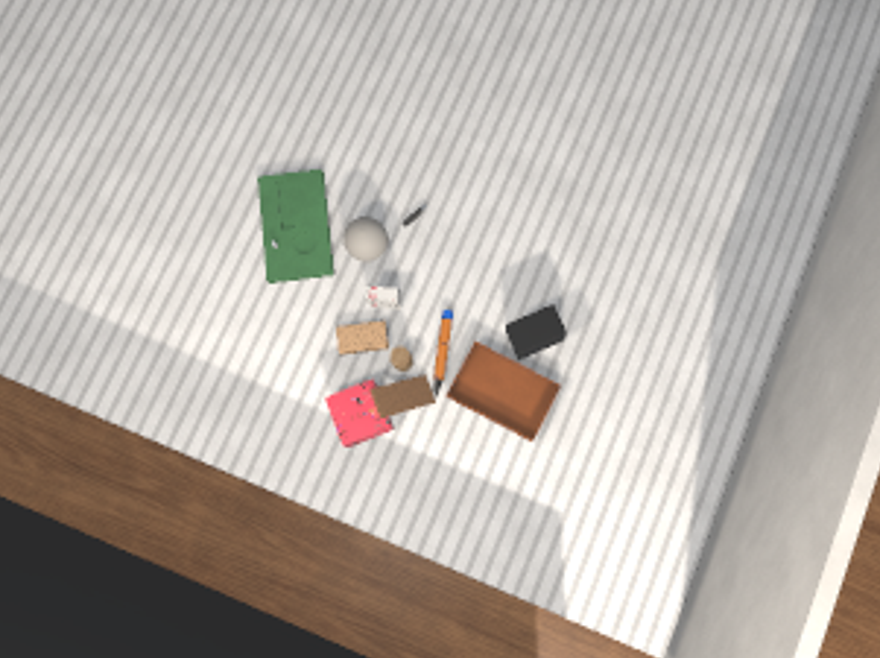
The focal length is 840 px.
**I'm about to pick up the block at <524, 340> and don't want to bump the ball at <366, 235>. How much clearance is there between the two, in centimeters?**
20.8

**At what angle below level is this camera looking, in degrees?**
78

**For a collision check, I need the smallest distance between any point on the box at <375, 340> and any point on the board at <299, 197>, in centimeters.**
8.0

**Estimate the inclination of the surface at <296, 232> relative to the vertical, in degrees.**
90

